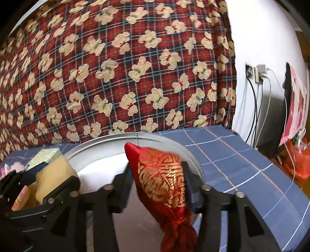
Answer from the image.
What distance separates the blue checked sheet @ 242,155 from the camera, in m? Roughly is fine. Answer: It's 0.26 m away.
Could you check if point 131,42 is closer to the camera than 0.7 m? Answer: Yes.
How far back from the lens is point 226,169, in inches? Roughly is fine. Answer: Its depth is about 9 in.
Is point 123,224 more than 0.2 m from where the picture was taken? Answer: No.
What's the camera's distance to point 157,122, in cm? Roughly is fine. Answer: 43 cm.
